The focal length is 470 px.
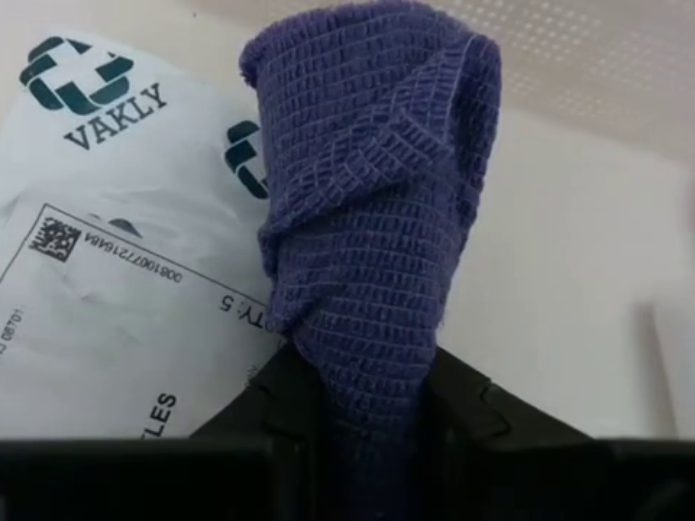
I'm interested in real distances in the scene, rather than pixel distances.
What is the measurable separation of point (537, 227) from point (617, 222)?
0.03 meters

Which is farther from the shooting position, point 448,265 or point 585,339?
point 585,339

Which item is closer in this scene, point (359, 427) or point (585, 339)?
point (359, 427)

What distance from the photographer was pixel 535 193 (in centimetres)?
15.8

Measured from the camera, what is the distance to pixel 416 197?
78 millimetres

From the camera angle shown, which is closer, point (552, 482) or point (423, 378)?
point (552, 482)

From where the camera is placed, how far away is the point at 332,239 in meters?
0.08

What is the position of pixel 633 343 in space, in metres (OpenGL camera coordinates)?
(0.090, -0.026, -0.156)

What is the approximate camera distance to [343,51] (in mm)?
80

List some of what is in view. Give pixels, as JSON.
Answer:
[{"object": "white printed packet", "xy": [60, 290]}]

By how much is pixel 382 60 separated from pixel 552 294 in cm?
10.4

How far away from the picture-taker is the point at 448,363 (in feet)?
0.27

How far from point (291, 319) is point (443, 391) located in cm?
2.8

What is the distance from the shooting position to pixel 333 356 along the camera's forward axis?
78 millimetres

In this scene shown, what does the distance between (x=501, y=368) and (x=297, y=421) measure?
3.99 inches

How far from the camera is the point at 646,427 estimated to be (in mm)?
153

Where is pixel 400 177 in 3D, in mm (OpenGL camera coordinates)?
(8, 13, -76)

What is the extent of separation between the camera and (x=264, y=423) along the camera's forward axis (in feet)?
0.20
